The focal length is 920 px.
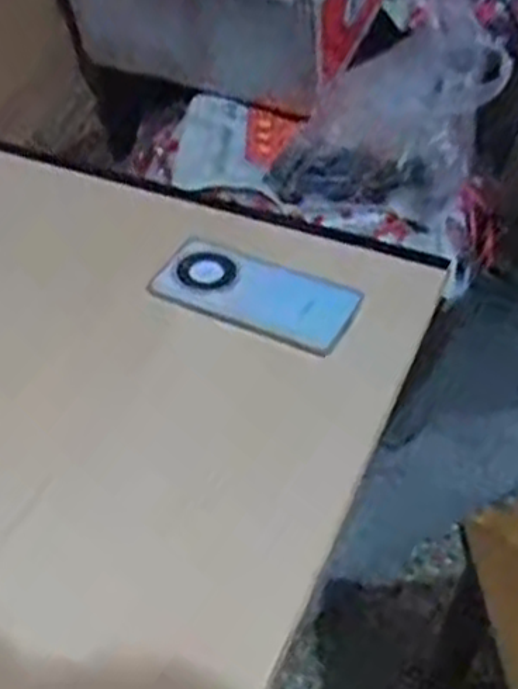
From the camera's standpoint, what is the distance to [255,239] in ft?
2.809

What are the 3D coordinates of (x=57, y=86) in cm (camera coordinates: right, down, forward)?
(-29.3, -37.2, 135.4)

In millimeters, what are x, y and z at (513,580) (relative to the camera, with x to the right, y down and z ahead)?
(241, 224, 872)

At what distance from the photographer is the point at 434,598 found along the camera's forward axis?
1321mm

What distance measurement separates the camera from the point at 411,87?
1.070m

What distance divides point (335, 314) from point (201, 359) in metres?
0.142

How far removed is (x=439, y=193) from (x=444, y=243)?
0.322 feet

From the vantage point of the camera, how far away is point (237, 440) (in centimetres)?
96.3

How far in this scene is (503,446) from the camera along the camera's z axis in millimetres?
1615

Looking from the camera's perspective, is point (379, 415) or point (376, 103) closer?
point (379, 415)

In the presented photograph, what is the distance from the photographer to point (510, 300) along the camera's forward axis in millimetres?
1544

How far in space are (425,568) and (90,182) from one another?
780mm

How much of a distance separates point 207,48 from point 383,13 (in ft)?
0.939

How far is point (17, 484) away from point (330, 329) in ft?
1.474

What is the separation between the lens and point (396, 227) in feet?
3.846

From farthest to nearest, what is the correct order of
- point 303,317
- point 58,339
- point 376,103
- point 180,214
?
point 376,103 → point 58,339 → point 180,214 → point 303,317

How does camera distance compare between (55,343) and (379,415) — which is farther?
(55,343)

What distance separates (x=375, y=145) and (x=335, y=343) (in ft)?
1.398

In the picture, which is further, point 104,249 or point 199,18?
point 199,18

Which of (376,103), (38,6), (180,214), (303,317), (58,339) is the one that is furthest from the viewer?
(38,6)

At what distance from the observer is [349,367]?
756mm

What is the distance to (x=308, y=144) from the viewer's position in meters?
1.143

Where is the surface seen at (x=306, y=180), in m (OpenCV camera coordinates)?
(0.058, -0.202, 1.166)
